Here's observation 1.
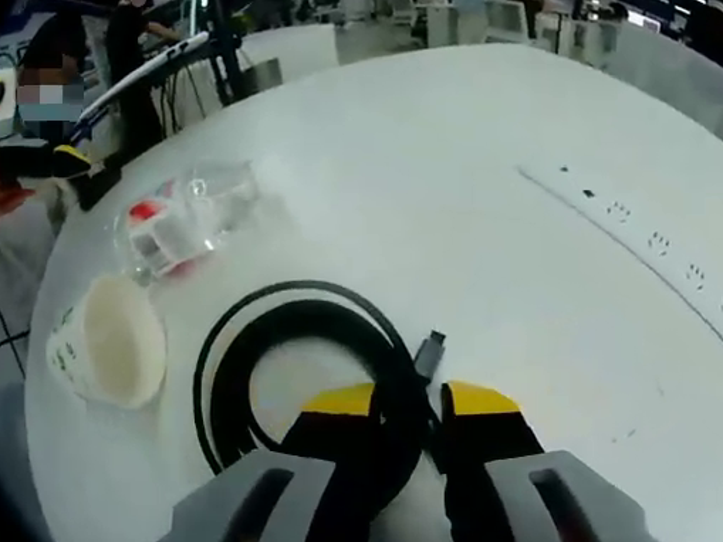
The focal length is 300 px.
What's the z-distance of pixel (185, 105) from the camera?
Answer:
1.205m
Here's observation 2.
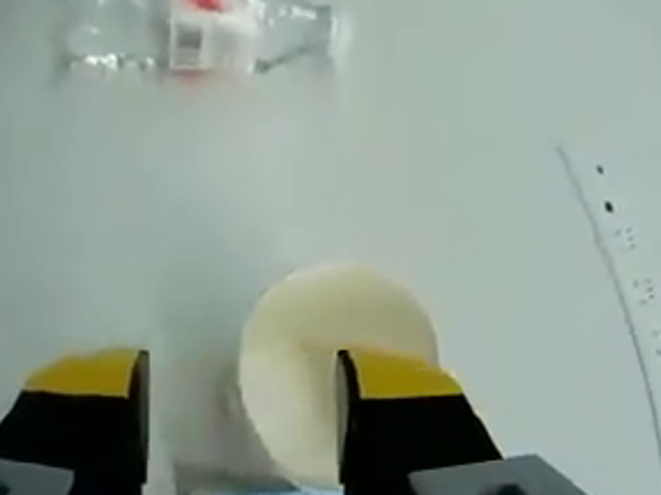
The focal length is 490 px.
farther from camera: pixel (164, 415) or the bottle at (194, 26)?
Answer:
The bottle at (194, 26)
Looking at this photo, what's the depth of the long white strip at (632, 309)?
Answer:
0.303m
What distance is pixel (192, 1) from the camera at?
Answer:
0.229m
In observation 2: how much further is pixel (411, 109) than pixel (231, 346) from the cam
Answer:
0.096m
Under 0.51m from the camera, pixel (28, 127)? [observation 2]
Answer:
Yes
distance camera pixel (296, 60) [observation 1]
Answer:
1.487m
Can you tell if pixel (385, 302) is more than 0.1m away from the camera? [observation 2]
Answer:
Yes
